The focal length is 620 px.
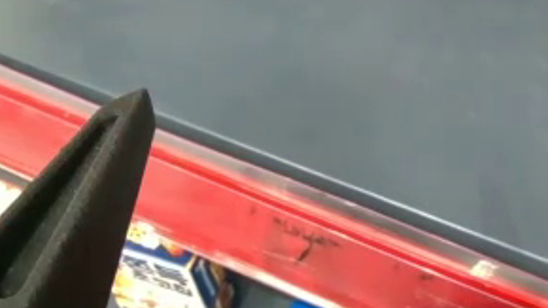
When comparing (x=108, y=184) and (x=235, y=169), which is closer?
(x=108, y=184)

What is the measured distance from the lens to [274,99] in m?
0.255

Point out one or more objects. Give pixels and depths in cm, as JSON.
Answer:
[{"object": "grey shelf board", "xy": [505, 38], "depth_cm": 26.5}]

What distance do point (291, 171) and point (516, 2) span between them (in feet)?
0.451

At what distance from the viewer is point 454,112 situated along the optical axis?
24.5 cm

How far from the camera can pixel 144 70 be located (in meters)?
0.269

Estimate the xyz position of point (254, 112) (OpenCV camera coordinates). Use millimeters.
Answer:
(-7, -17, 252)

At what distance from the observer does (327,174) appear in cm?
23.4

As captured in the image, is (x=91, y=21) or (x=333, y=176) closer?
(x=333, y=176)

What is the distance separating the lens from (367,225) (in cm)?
22.4

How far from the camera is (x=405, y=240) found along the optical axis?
8.61 inches

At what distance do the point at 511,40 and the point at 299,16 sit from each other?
0.315 ft

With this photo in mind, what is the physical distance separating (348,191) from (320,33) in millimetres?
81

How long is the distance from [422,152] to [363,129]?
0.082ft

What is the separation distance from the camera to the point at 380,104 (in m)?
0.249

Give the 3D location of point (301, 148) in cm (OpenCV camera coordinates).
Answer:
(1.1, -0.2, 24.1)

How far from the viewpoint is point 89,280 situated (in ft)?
0.316

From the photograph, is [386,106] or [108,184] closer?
[108,184]
